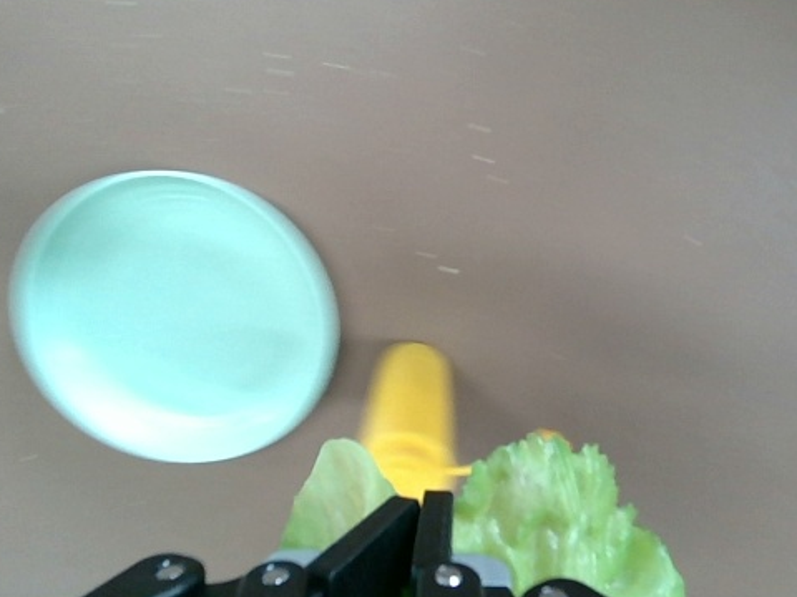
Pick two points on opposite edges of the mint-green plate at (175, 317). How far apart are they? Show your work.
Real size ≈ 19.7 cm
Opposite edges: (174, 173), (174, 461)
Apparent size = 461 - 173 = 288 px
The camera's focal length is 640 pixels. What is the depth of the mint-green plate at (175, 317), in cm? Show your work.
Depth = focal length * real size / apparent size = 640 * 19.7 / 288 = 43.8 cm
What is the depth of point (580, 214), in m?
0.431
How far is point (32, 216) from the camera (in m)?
0.415
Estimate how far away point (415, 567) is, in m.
0.122
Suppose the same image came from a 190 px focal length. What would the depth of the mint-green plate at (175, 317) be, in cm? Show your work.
Depth = focal length * real size / apparent size = 190 * 19.7 / 288 = 13.0 cm
